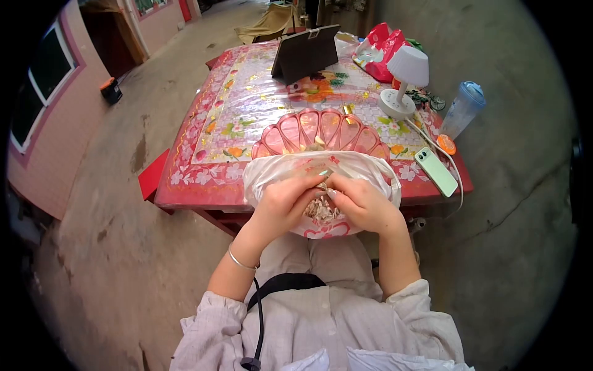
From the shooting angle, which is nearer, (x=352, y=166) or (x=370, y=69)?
(x=352, y=166)

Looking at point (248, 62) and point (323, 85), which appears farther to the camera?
point (248, 62)

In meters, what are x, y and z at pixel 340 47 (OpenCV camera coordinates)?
(0.218, -0.640, 0.737)

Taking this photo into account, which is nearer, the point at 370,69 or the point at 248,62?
the point at 370,69

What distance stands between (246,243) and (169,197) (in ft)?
1.114

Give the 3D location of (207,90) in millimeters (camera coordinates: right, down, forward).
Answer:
(-363, -372, 667)

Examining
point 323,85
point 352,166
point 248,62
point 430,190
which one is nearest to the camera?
point 352,166

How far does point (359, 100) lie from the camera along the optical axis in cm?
57.1

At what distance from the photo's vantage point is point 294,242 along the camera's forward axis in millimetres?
502

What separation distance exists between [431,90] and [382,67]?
219mm

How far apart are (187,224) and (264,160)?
3.050ft

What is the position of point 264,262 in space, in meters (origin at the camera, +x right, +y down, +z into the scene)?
(-0.083, 0.221, 0.478)

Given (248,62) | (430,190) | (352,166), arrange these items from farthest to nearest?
(248,62)
(430,190)
(352,166)

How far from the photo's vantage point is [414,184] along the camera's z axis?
0.422 meters

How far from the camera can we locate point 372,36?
0.627 metres

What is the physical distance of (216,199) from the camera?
44.4cm

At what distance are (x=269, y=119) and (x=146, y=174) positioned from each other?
0.843 m

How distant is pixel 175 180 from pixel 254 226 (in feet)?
1.201

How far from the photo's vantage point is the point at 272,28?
4.965 feet

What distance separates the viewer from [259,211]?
10.02 inches

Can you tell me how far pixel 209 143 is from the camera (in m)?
0.523

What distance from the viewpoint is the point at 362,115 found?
1.754ft

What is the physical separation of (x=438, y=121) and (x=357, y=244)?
1.707 ft
